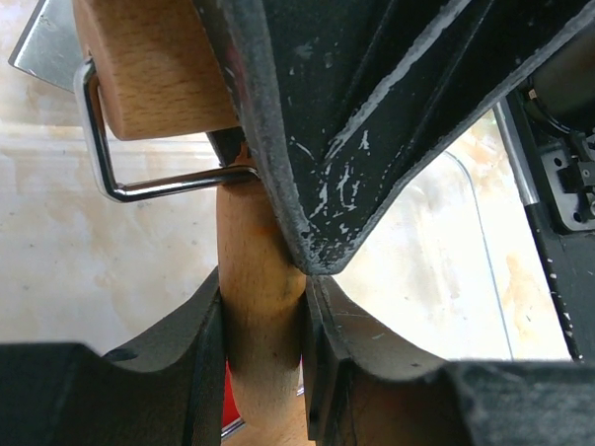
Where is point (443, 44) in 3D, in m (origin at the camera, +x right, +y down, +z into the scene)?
(0.024, -0.030, 0.073)

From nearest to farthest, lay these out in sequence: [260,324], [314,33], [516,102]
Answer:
[314,33] < [260,324] < [516,102]

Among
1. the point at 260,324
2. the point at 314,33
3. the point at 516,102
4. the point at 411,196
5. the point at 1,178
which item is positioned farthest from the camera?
the point at 516,102

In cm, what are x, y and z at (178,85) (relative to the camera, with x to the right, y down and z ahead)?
(-1.9, -2.2, 6.6)

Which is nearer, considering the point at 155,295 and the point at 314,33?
the point at 314,33

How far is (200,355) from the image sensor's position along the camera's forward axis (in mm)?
77

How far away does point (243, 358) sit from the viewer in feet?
0.387

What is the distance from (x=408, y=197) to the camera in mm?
268

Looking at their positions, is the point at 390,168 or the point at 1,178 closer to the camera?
the point at 390,168

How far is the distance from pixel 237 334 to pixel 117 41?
0.258 ft

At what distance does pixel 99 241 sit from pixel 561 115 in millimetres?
307

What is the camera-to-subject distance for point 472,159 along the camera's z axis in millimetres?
296

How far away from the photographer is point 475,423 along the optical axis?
0.035m

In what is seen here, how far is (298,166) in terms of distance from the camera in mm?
74

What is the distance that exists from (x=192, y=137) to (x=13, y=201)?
94 mm

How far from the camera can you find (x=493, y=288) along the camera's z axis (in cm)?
26.9

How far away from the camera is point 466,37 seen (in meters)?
0.075

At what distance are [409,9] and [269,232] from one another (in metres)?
0.055

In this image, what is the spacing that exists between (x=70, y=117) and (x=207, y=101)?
181 mm

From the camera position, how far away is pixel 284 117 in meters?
0.066

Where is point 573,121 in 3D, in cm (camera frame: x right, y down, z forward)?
(18.9, -6.9, 30.1)

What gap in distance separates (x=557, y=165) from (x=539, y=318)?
10.9cm

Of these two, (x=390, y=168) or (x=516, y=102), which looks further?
(x=516, y=102)
